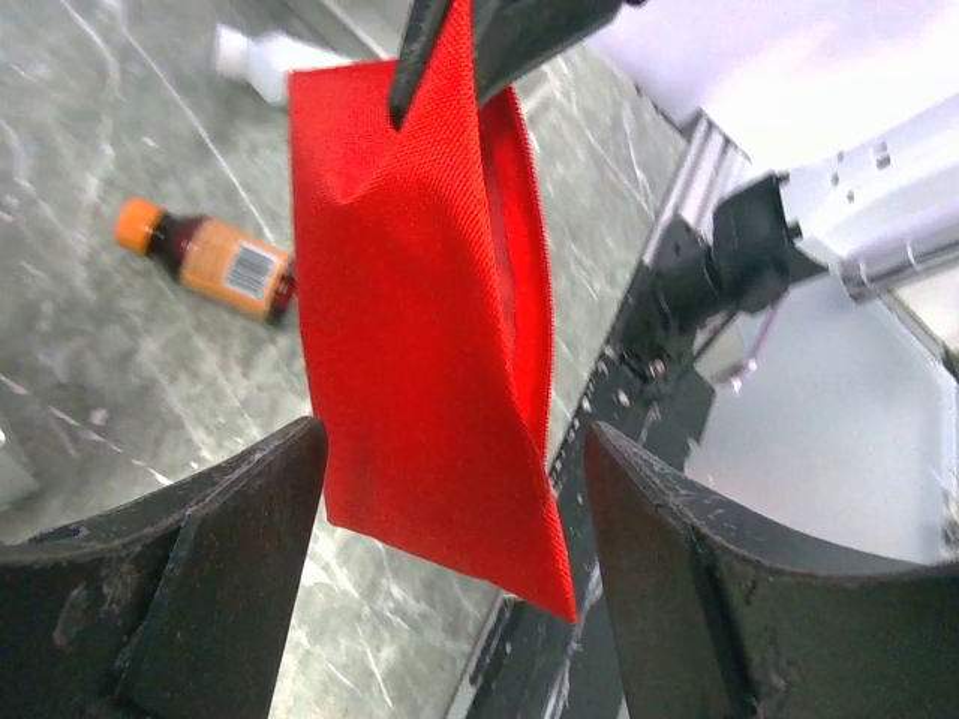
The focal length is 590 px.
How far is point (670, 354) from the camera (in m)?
0.52
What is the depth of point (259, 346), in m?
0.36
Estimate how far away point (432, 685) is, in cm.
34.6
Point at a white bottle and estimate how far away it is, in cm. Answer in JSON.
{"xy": [255, 63], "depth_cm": 38.6}
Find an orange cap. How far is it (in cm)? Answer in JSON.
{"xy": [138, 225], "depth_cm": 31.8}
